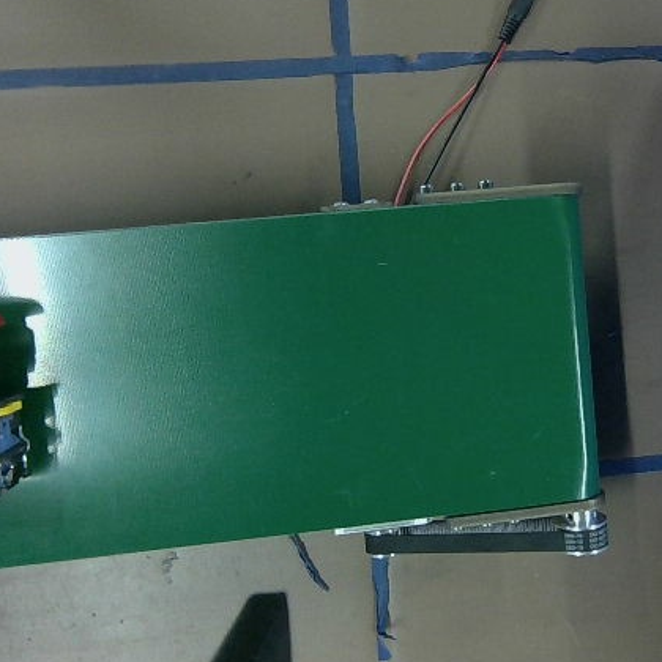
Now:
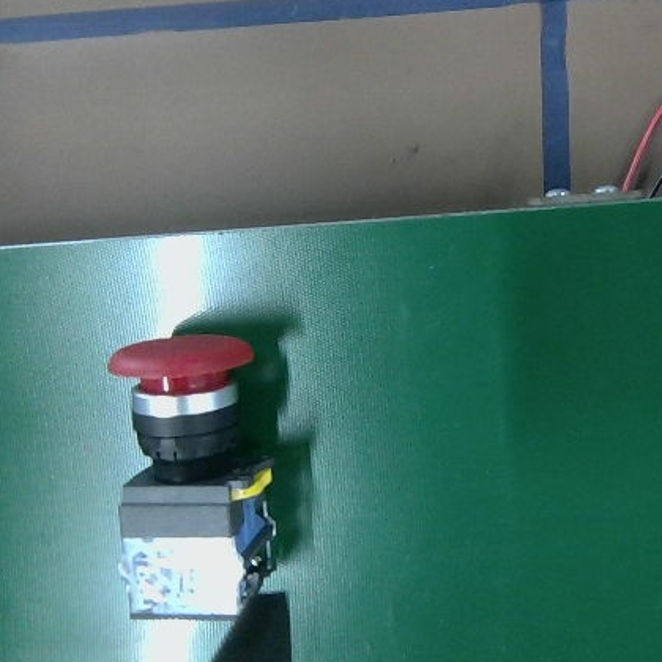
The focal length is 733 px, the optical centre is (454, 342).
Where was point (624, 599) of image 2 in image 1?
[392, 464]
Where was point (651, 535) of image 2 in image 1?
[406, 421]
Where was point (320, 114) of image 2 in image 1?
[177, 149]
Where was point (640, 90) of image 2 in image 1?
[405, 135]
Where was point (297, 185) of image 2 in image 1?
[161, 200]
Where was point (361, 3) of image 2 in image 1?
[206, 71]
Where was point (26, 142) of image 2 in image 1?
out of view
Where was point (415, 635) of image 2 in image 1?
[255, 500]
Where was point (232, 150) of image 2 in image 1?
[110, 174]
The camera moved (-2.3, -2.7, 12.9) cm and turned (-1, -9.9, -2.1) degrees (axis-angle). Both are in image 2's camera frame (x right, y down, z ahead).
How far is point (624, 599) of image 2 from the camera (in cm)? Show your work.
Match in image 1: (392, 464)
Lens distortion: small
Corrected for the turn = (392, 464) rotated by (1, 9.9, 2.1) degrees = (515, 451)
Disparity in y = 451 - 599 = -148 px
Pixels from centre = 451 - 342 = 109 px
Depth = (focal length * move down - pixels from centre * move ahead) / disparity = (733 * (-2.7) - 109 * 12.9) / (-148) = (-1979.1 - 1406.1) / (-148) = -3385.2 / (-148) = 22.9 cm
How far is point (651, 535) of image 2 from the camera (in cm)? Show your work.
Match in image 1: (406, 421)
Lens distortion: small
Corrected for the turn = (406, 421) rotated by (1, 9.9, 2.1) degrees = (530, 409)
Disparity in y = 409 - 535 = -126 px
Pixels from centre = 409 - 342 = 67 px
Depth = (focal length * move down - pixels from centre * move ahead) / disparity = (733 * (-2.7) - 67 * 12.9) / (-126) = (-1979.1 - 864.3) / (-126) = -2843.4 / (-126) = 22.6 cm
